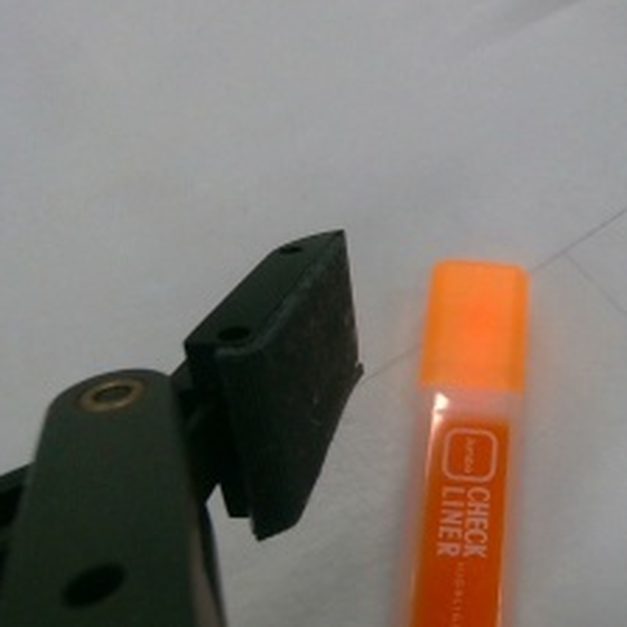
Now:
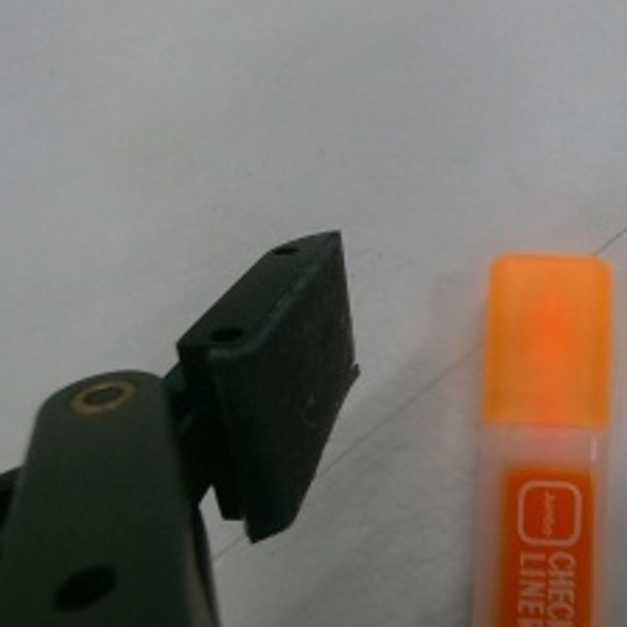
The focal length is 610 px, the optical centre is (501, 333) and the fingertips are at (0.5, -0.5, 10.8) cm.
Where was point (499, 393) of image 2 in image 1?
[434, 362]
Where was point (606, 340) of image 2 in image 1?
[522, 327]
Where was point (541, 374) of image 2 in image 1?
[469, 350]
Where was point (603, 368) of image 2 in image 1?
[520, 348]
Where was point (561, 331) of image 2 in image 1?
[485, 319]
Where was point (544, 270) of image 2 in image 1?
[474, 273]
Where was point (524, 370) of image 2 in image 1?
[455, 346]
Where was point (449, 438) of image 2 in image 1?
[389, 415]
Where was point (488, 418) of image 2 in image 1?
[423, 382]
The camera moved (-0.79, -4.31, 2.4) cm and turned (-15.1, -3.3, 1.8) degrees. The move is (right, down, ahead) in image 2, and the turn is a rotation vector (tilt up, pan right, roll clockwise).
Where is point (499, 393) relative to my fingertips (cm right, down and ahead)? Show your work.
Match in image 1: (434, 362)
Lens distortion: small
Corrected for the turn = (434, 362) rotated by (15.1, 3.3, -1.8) degrees = (467, 201)
Shift in y = 201 - 393 = -192 px
Pixels from centre = 201 - 333 = -132 px
Depth = (focal length · move down - pixels from centre · move ahead) / shift = (610 · (-4.31) - (-132) · 2.4) / (-192) = (-2629.1 - (-316.8)) / (-192) = -2312.3 / (-192) = 12.0 cm
Right of the camera = (x - centre x) · depth / focal length = (499 - 501) · 12.0 / 610 = 0.0 cm
Down from the camera = (y - centre y) · depth / focal length = (393 - 333) · 12.0 / 610 = 1.2 cm
Offset = (right, down, depth) - fingertips = (0.0, 1.2, 12.0) - (0.5, -0.5, 10.8) = (-0.5, 1.7, 1.2) cm
If I closed now, would that point be between the fingertips? no
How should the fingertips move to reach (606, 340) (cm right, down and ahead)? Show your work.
Match in image 1: (522, 327)
Lens distortion: small
Corrected for the turn = (522, 327) rotated by (15.1, 3.3, -1.8) degrees = (556, 160)
Shift in y = 160 - 340 = -180 px
Pixels from centre = 160 - 333 = -173 px
Depth = (focal length · move down - pixels from centre · move ahead) / shift = (610 · (-4.31) - (-173) · 2.4) / (-180) = (-2629.1 - (-415.2)) / (-180) = -2213.9 / (-180) = 12.3 cm
Right of the camera = (x - centre x) · depth / focal length = (606 - 501) · 12.3 / 610 = 2.1 cm
Down from the camera = (y - centre y) · depth / focal length = (340 - 333) · 12.3 / 610 = 0.1 cm
Offset = (right, down, depth) - fingertips = (2.1, 0.1, 12.3) - (0.5, -0.5, 10.8) = (1.6, 0.6, 1.5) cm
If I closed now, would that point be between the fingertips? maybe
